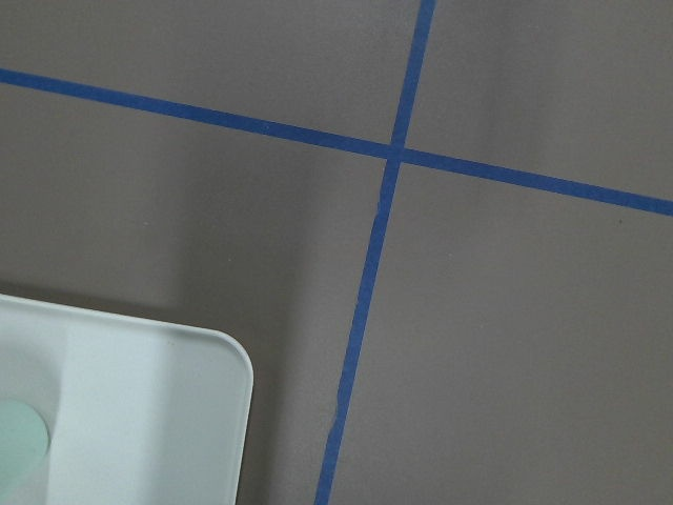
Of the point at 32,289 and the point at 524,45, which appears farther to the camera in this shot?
the point at 32,289

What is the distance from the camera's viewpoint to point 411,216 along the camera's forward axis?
34.6 centimetres

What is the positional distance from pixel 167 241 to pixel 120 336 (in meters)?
0.078

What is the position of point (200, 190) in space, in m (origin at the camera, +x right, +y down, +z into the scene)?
(-0.099, -0.043, 0.351)

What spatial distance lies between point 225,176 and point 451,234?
167mm

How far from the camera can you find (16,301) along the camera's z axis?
0.352m

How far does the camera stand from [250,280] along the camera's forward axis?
353 mm

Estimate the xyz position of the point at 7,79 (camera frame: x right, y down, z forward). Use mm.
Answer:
(-240, -125, 351)

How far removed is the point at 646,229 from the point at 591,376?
111mm

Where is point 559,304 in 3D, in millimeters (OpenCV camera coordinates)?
(159, 38, 346)

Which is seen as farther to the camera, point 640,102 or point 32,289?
point 32,289

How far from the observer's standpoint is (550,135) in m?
0.339

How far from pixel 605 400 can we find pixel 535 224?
0.137 m

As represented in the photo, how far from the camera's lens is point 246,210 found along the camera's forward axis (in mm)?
351

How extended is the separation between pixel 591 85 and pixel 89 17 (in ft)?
1.175

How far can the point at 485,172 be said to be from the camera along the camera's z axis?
13.48 inches

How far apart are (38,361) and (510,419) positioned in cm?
35.0

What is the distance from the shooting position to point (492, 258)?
1.133 ft

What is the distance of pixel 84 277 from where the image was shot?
35.8cm

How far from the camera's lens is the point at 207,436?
35.7cm
